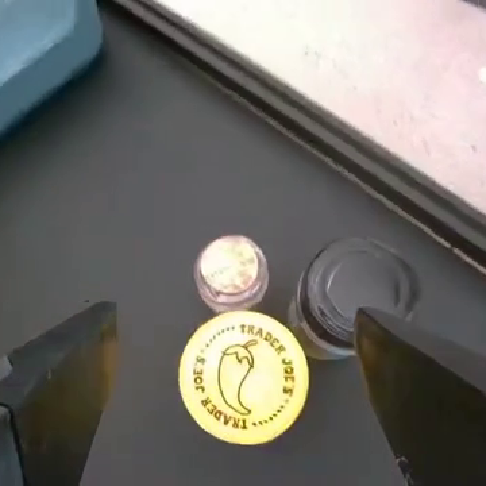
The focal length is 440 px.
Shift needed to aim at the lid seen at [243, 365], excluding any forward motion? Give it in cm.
The move is 0.6 cm right and 4.2 cm down.
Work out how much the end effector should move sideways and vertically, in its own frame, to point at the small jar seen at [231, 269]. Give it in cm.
In the gripper's own frame, pointing the fingers straight at the small jar seen at [231, 269] calls for a shift of 0.6 cm right and 3.3 cm down.
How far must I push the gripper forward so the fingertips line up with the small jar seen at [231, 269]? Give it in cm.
Approx. 10.4 cm.
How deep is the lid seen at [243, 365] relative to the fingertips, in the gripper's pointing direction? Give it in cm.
Around 3.9 cm to go.
